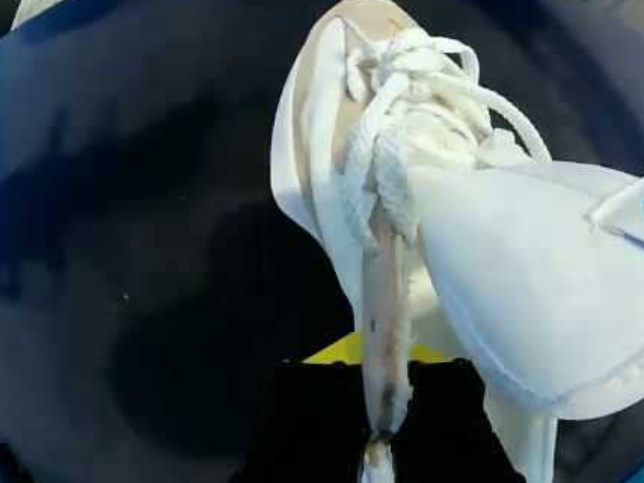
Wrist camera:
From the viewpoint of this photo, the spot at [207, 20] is 19.5 cm away.
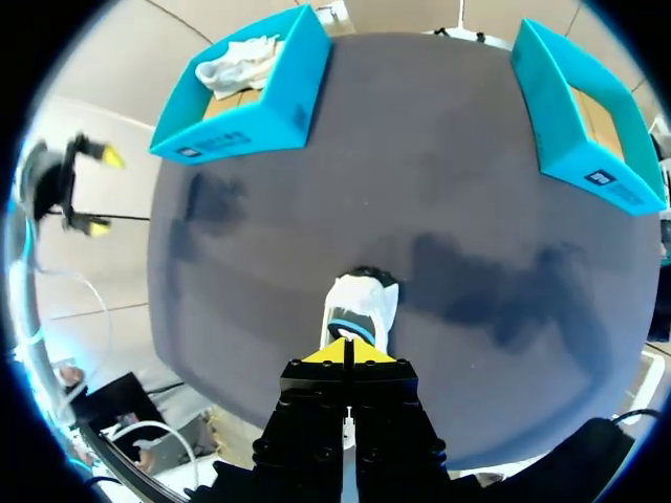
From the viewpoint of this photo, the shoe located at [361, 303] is 21.8 cm away.
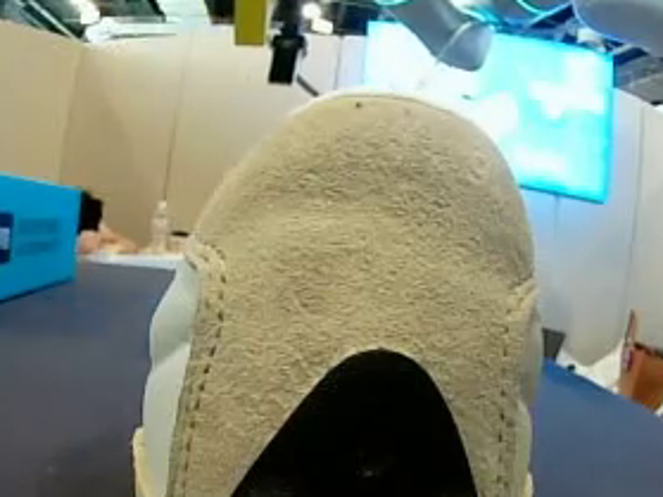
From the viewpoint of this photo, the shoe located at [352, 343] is 8.0 cm away.
